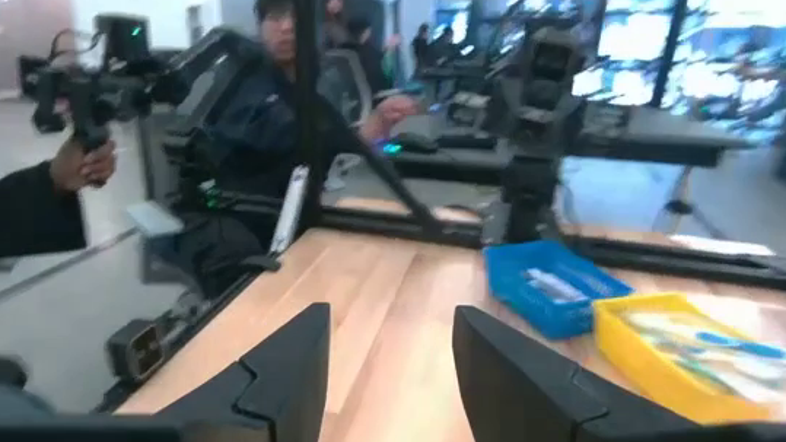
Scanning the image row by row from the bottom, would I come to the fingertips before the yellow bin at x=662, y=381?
No.

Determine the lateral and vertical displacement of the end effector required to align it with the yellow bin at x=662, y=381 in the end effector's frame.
269 millimetres right; 216 millimetres down.

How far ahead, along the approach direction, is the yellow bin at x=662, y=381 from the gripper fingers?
262 millimetres.

